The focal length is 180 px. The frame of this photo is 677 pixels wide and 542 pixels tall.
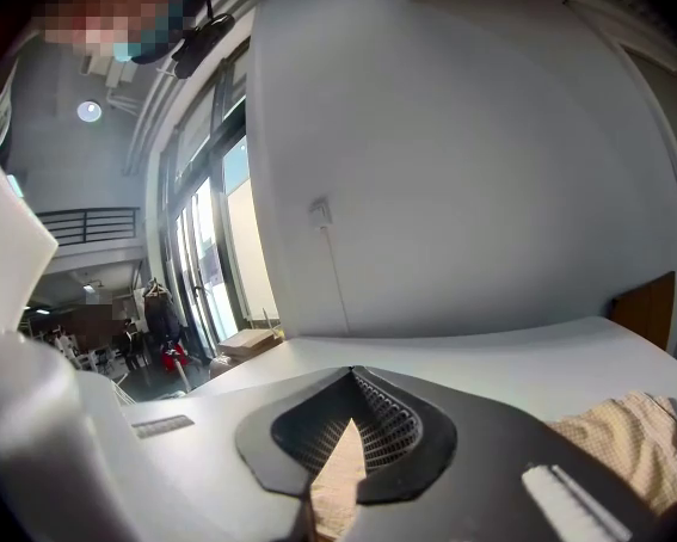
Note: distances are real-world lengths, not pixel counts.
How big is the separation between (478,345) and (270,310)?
1.37 m

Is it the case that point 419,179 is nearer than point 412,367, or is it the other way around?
point 412,367

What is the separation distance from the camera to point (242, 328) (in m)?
1.61

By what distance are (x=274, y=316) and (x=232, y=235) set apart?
866mm

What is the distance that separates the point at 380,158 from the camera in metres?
0.58

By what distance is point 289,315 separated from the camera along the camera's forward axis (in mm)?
866

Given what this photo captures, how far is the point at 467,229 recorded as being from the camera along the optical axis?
47.8 cm

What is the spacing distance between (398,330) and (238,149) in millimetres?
1997

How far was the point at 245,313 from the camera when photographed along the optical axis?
1599mm

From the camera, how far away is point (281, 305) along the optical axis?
2.879 ft

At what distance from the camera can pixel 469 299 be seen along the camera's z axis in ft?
1.61

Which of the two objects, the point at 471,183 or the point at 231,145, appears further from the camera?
the point at 231,145

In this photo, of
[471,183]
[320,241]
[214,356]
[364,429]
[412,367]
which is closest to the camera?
[364,429]

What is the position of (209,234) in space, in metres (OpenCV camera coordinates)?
(-1.373, -0.395, 1.717)

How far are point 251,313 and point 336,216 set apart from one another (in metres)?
1.32

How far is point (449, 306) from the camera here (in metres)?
0.52

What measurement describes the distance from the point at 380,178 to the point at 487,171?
0.36 metres

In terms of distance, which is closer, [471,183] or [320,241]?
[471,183]

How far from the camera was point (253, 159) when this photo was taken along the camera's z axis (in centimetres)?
87.1

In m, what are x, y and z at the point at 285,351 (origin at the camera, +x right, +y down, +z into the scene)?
(-0.221, 0.329, 0.695)

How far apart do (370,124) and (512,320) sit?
0.86 m

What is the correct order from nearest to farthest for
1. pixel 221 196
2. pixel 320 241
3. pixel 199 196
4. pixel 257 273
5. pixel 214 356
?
1. pixel 320 241
2. pixel 257 273
3. pixel 221 196
4. pixel 199 196
5. pixel 214 356

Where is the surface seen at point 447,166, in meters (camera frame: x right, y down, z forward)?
(0.344, -0.345, 0.482)
